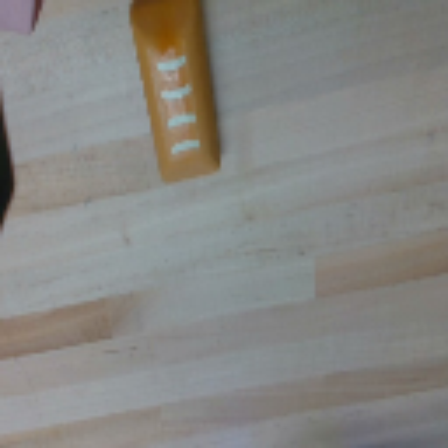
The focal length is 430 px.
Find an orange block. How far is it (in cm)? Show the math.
Pixel: (169, 36)
Edges: (145, 92), (207, 83)
Apparent size = √((207 - 145)² + (92 - 83)²) = 63 px
True size ≈ 4.5 cm
Distance from the camera = focal length · true size / apparent size = 430 · 4.5 / 63 = 30.7 cm
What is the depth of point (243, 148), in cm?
34.8
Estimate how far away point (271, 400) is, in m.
0.444
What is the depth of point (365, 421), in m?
0.455
